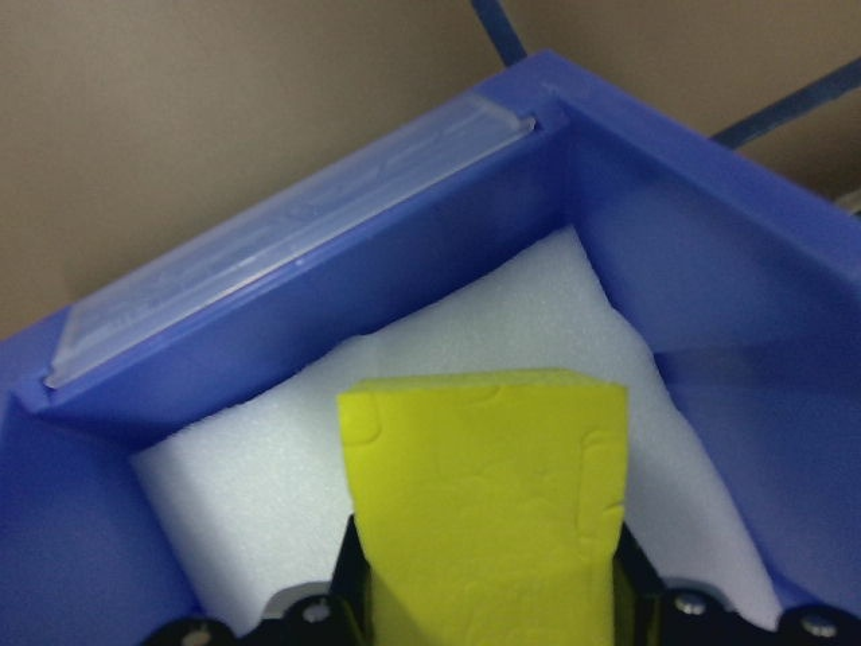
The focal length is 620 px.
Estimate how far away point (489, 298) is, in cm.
21.2
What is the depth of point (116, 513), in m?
0.191
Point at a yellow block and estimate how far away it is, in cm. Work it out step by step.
Pixel: (484, 499)
Edge pixels: (354, 507), (623, 507)
Apparent size = 623 - 354 = 269 px
True size: about 5.5 cm
Distance from the camera = focal length * true size / apparent size = 620 * 5.5 / 269 = 12.7 cm
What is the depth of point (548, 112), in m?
0.175
